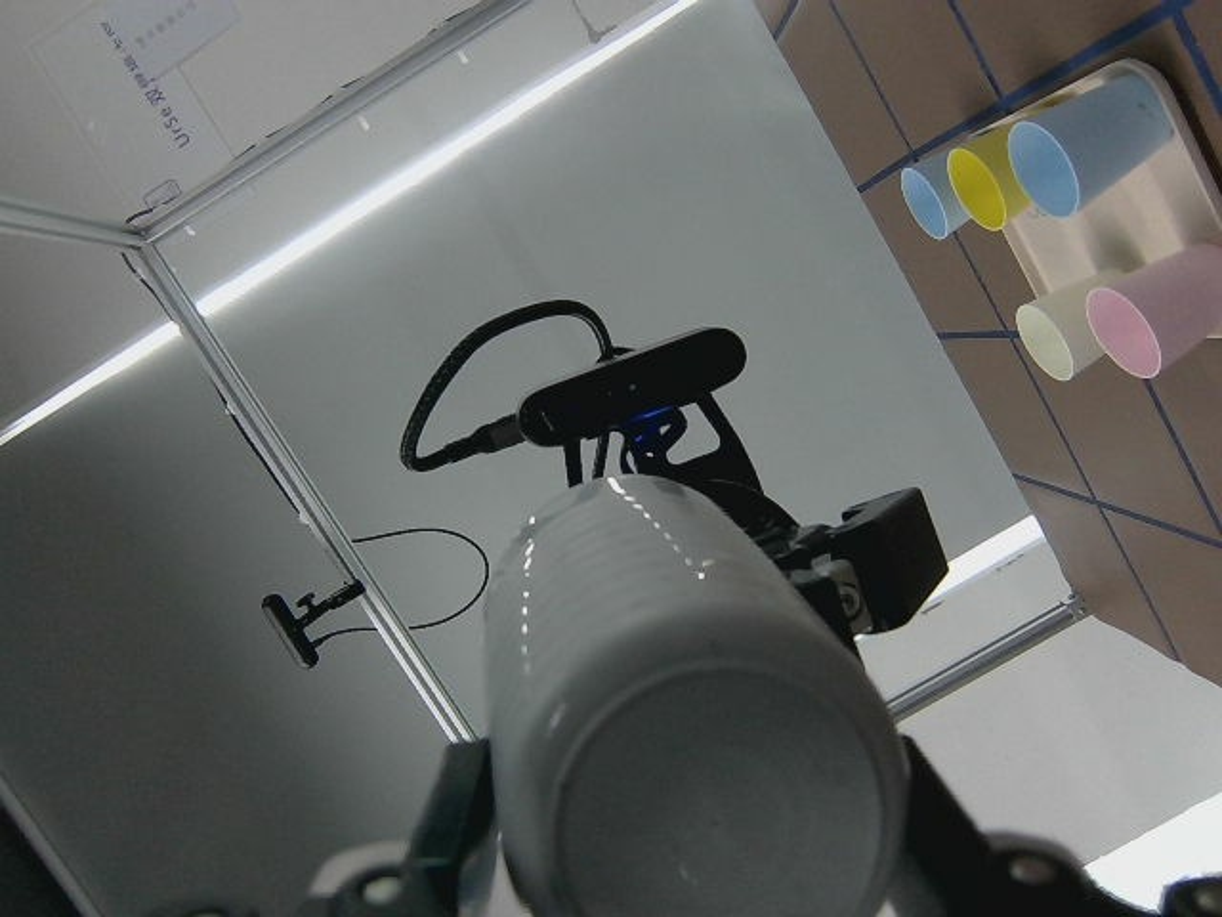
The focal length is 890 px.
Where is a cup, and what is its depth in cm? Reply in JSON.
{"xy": [1159, 310], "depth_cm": 61.2}
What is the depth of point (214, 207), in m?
1.277
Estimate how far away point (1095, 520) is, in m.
1.113
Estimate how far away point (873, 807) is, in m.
0.126
